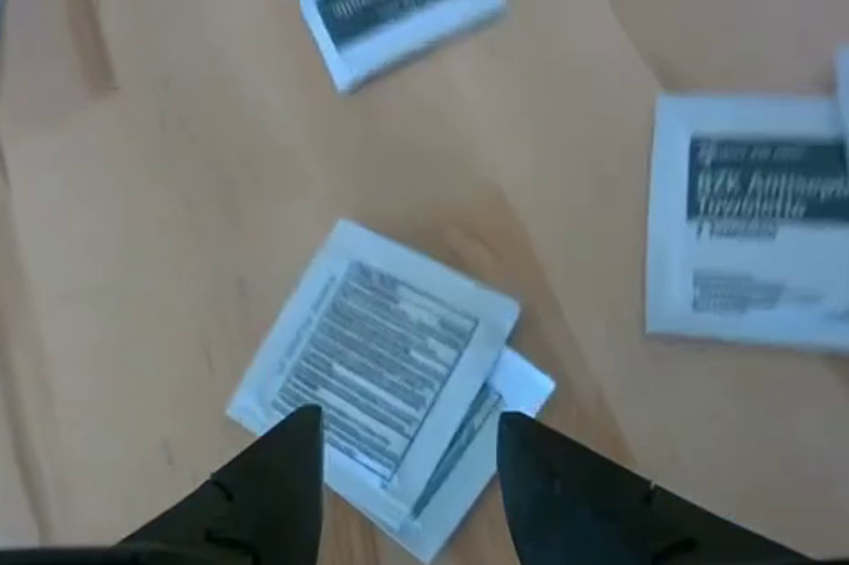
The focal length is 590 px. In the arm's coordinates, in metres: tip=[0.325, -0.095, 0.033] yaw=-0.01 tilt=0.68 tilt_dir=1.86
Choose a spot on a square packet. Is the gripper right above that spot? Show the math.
Square packet: pixel (377, 371)
Going straight down, the gripper lands at: (433, 447)
Error right in the image ≈ -0.013 m
Error up in the image ≈ 0.018 m
Image right, in the arm's axes = (cos(yaw), sin(yaw)) = (cos(-0.01), sin(-0.01)) = (1.000, -0.010)
Image up, in the arm's axes = (-sin(yaw), cos(yaw)) = (0.010, 1.000)
Move = error right × image right + error up × image up = -0.013 × (1.000, -0.010) + 0.018 × (0.010, 1.000) = (-0.013, 0.018) m
New position = tip + move = (0.325, -0.095) + (-0.013, 0.018) = (0.312, -0.077) m
Length of the move = √((-0.013)² + 0.018²) = 0.022 m
Lined up (within 0.02 m)? 0.022 ≥ 0.02, so no
